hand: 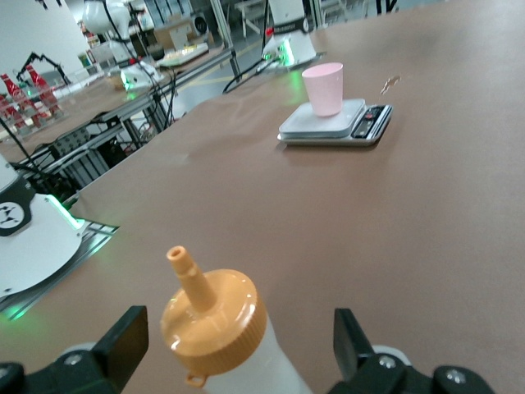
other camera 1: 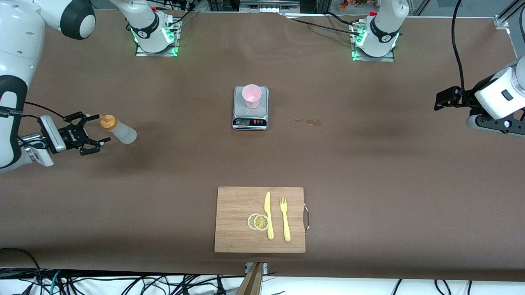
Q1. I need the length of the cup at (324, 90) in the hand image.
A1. 4.3in

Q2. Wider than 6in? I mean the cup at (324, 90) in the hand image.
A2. No

